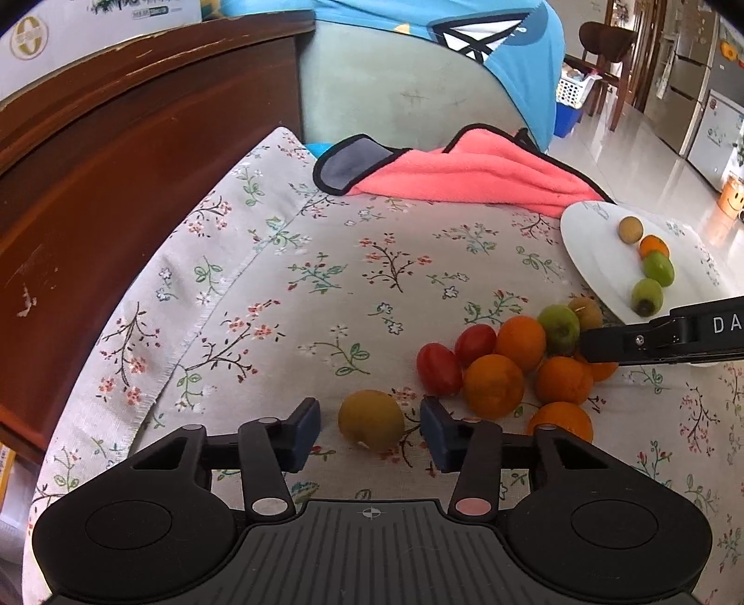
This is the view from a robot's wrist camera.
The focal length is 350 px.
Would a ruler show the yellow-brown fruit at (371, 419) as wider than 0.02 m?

yep

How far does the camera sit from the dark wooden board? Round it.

roughly 0.16 m

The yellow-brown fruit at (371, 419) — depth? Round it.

roughly 0.15 m

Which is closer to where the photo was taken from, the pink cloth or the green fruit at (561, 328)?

the green fruit

